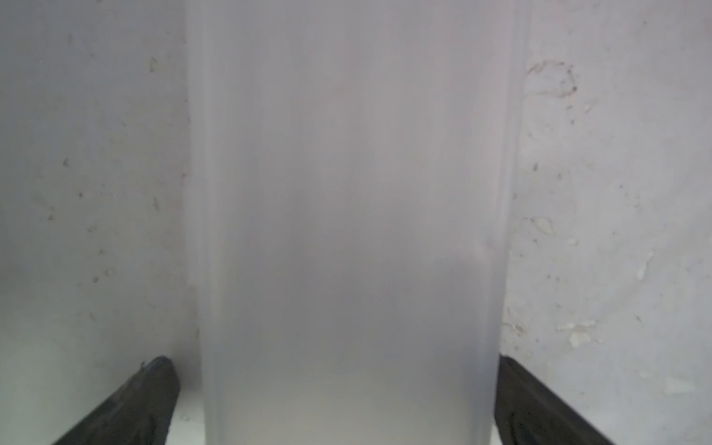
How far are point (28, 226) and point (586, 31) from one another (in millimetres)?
163

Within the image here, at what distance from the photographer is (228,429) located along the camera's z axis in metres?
0.100

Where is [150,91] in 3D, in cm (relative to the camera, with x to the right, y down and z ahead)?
(-5.6, -3.3, 8.0)

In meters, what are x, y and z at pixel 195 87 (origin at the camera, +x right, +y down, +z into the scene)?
(-0.044, -0.034, 0.080)

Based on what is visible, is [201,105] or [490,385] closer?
[201,105]

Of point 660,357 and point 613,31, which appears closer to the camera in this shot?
point 613,31

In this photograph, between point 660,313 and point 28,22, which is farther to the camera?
point 660,313

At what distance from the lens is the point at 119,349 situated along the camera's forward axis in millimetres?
95

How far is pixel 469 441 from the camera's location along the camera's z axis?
0.105 meters

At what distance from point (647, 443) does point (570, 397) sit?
0.099 feet

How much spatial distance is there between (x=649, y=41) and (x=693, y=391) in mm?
100

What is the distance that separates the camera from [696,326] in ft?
0.337

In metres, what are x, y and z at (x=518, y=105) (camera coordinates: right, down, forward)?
(0.044, -0.030, 0.086)

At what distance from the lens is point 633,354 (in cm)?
10.4

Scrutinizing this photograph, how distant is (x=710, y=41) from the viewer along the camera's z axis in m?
0.085

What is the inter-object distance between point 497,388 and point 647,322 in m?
0.049

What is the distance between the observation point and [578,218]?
0.094m

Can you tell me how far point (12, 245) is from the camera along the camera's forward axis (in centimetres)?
8.7

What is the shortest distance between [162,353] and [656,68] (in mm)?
159

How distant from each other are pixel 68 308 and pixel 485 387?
12.8cm

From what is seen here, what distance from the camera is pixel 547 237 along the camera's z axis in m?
0.095
